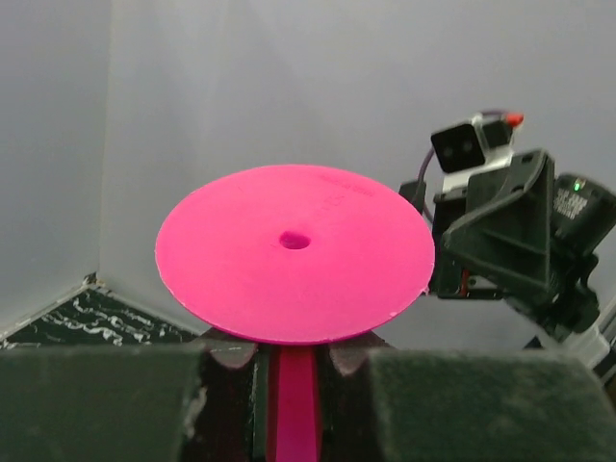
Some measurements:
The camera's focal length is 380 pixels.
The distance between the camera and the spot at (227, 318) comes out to 8.2 cm.
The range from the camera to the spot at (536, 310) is 34.1 cm.
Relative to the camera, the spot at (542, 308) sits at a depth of 33.6 cm.
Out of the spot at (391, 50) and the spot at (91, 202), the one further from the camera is the spot at (91, 202).
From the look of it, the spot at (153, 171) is 79.5 cm from the camera.
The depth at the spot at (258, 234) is 10.3 cm.
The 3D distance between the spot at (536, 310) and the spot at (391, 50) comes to 42.4 cm.
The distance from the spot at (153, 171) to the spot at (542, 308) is 72.9 cm.
